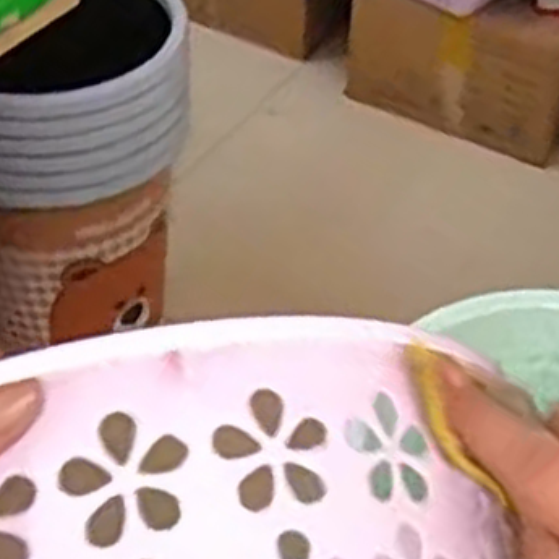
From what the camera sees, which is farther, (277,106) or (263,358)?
(277,106)

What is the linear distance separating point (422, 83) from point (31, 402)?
4.257 feet

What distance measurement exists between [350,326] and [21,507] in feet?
0.342

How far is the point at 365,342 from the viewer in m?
0.344

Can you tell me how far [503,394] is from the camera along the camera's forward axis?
37.0 cm

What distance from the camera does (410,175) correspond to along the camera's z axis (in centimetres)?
156.3

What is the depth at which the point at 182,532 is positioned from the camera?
1.005 feet

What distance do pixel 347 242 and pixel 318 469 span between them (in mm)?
1218

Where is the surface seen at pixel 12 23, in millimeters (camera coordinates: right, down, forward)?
(-198, -190, 850)

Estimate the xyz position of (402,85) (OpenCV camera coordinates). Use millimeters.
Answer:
(170, -270, 1562)

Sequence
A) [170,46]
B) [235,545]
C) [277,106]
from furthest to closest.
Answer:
[277,106]
[170,46]
[235,545]

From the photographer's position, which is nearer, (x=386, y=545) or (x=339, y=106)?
(x=386, y=545)

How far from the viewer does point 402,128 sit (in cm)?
158.6

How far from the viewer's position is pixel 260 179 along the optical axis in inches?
60.19

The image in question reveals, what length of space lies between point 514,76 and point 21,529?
1266 mm

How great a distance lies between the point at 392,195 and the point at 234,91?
10.17 inches

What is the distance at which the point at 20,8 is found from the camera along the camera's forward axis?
33.50 inches

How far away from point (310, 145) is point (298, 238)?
0.439ft

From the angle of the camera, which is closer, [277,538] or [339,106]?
[277,538]

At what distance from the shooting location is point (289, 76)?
1561 millimetres

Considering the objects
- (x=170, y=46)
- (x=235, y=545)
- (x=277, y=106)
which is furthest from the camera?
(x=277, y=106)

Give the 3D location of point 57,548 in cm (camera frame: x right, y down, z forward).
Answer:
(-5.7, 6.9, 30.9)

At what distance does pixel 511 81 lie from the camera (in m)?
1.481
